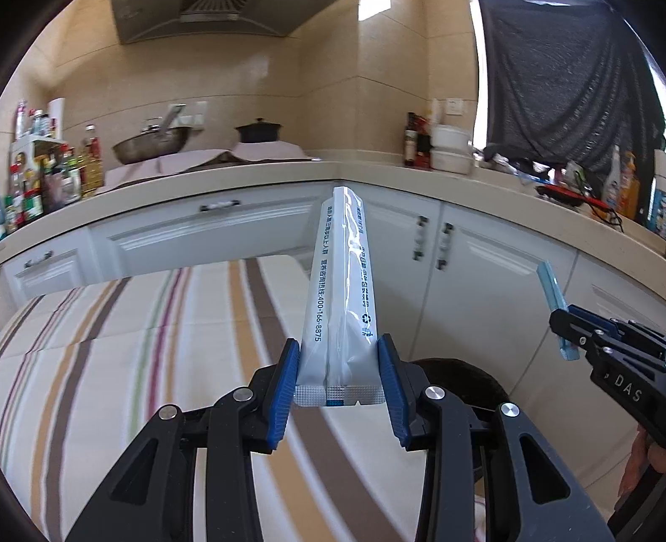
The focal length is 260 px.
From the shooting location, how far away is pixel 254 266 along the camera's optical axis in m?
0.472

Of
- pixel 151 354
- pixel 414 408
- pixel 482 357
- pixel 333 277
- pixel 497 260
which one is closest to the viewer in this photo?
pixel 414 408

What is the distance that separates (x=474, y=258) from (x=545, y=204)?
223mm

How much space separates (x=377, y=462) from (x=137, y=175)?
859 millimetres

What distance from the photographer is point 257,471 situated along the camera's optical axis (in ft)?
0.471

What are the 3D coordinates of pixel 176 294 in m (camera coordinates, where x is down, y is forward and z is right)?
(0.036, 0.368, -0.258)

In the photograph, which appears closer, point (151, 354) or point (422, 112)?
point (151, 354)

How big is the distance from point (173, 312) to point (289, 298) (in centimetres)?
17.9

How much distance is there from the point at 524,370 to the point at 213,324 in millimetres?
640

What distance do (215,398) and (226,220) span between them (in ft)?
1.897

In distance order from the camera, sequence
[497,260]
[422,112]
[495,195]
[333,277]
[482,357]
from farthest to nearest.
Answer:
1. [422,112]
2. [482,357]
3. [497,260]
4. [495,195]
5. [333,277]

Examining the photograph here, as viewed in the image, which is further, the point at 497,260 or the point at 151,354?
the point at 497,260

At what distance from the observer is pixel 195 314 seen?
322 millimetres

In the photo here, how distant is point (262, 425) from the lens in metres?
0.066

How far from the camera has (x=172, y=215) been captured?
57.9 cm

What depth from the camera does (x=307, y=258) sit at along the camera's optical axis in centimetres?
90.2

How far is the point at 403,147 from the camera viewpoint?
1031mm

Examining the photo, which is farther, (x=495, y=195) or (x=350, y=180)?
(x=350, y=180)

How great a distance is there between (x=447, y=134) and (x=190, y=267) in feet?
3.193

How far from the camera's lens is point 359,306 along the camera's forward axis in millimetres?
124

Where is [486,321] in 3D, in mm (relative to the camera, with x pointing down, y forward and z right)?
(118, 528, 364)

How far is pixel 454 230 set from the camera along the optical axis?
0.557 m

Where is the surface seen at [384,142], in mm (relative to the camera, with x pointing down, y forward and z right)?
(-538, 970, 213)
